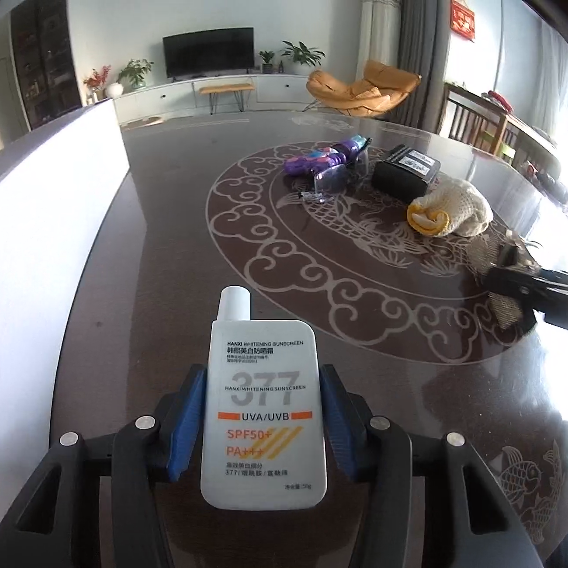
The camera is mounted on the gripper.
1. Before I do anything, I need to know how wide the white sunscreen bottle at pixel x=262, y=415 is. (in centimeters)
4.6 cm
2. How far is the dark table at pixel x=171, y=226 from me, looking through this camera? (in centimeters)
20.5 cm
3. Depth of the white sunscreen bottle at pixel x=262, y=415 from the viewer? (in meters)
0.098 m
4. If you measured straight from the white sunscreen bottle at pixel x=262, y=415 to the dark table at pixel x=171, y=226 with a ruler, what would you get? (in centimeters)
16.7 cm
